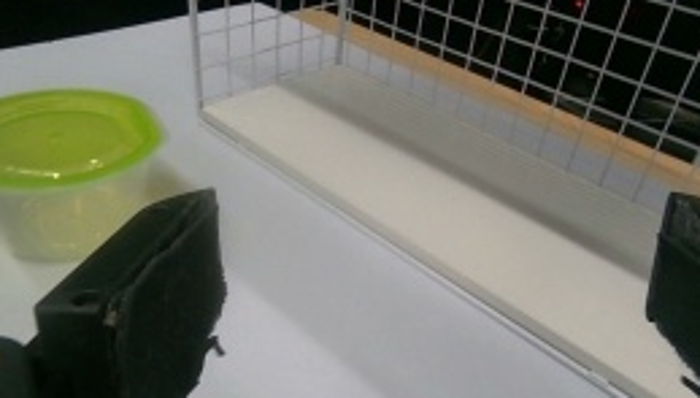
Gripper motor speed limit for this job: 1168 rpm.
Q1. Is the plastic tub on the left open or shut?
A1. The tub is shut, with its lid on.

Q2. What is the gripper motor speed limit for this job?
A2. 1168 rpm

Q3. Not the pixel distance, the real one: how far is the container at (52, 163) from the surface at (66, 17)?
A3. 51.9 cm

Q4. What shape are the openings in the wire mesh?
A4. Square or rectangular

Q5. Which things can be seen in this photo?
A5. A clear tub with a green lid, a wire-grid rack with a pale base, a white tabletop and two dark gripper fingers.

